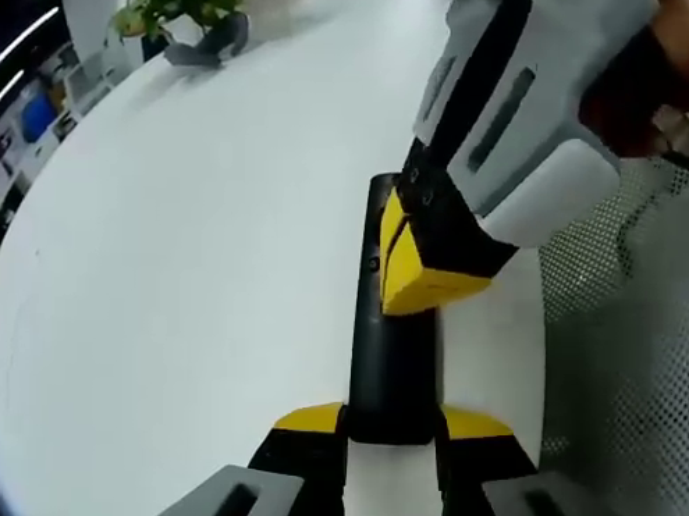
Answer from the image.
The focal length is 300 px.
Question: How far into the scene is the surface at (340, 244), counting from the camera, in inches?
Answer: Approximately 7.1 in

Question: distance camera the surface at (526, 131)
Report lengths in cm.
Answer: Approximately 4.7 cm

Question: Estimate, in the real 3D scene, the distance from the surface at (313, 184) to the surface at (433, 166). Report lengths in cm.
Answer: Approximately 12.8 cm

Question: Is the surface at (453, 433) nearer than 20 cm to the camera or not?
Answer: Yes

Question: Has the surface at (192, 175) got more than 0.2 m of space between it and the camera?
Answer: Yes

